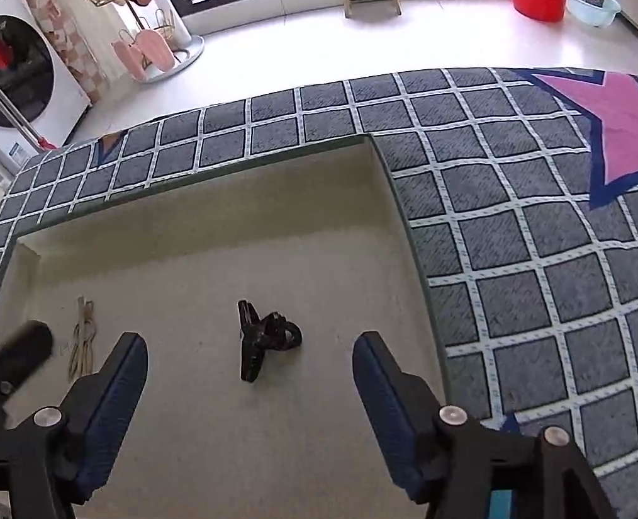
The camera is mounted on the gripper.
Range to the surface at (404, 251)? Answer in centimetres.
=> 19.1 centimetres
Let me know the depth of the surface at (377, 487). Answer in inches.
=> 5.9 inches
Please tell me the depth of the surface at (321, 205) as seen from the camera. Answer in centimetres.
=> 23.4 centimetres
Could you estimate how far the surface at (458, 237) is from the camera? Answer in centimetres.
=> 21.2 centimetres
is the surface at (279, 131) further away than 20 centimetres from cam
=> Yes
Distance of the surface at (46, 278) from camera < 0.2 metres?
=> No
